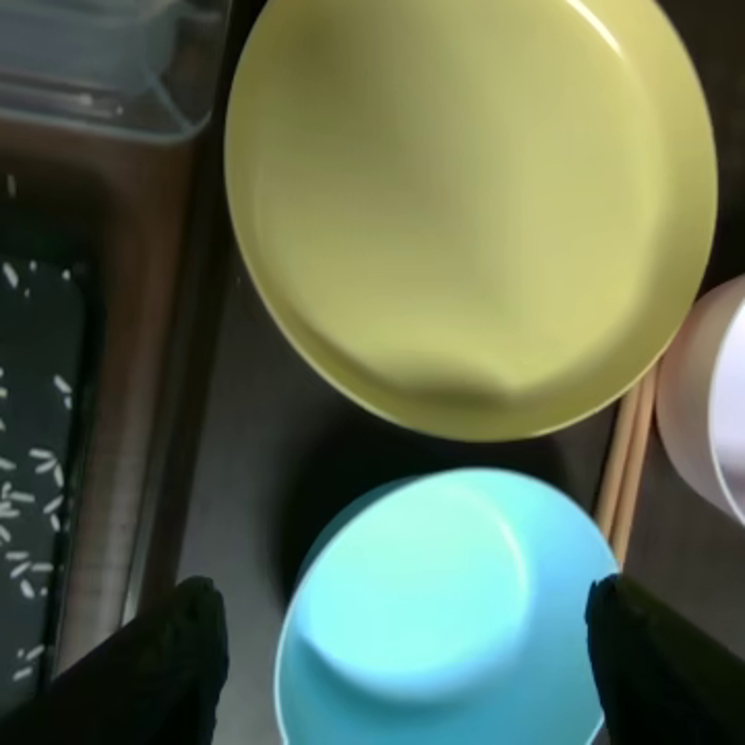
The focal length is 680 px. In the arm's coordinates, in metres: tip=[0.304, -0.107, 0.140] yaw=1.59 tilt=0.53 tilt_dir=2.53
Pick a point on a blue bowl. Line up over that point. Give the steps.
Blue bowl: pixel (431, 644)
Going straight down, the gripper lands at: (261, 452)
Gap right in the picture ≈ 0.064 m
Gap up in the picture ≈ -0.076 m
Picture right, in the arm's axes = (cos(yaw), sin(yaw)) = (cos(1.59), sin(1.59)) = (-0.019, 1.000)
Picture up, in the arm's axes = (-sin(yaw), cos(yaw)) = (-1.000, -0.019)
Move = gap right * picture right + gap up * picture up = 0.064 * (-0.019, 1.000) + (-0.076) * (-1.000, -0.019) = (0.075, 0.065) m
New position = tip + move = (0.304, -0.107) + (0.075, 0.065) = (0.379, -0.042) m
Distance to move = sqrt(0.075^2 + 0.065^2) = 0.099 m
Lined up before the move (within 0.02 m)? 0.099 >= 0.02, so no
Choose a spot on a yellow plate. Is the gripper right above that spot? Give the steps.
Yellow plate: pixel (472, 145)
Going straight down, the gripper lands at: (261, 452)
Gap right in the picture ≈ 0.076 m
Gap up in the picture ≈ 0.113 m
Picture right, in the arm's axes = (cos(yaw), sin(yaw)) = (cos(1.59), sin(1.59)) = (-0.019, 1.000)
Picture up, in the arm's axes = (-sin(yaw), cos(yaw)) = (-1.000, -0.019)
Move = gap right * picture right + gap up * picture up = 0.076 * (-0.019, 1.000) + 0.113 * (-1.000, -0.019) = (-0.114, 0.074) m
New position = tip + move = (0.304, -0.107) + (-0.114, 0.074) = (0.190, -0.033) m
Distance to move = sqrt((-0.114)^2 + 0.074^2) = 0.136 m
Lined up (within 0.02 m)? 0.136 >= 0.02, so no
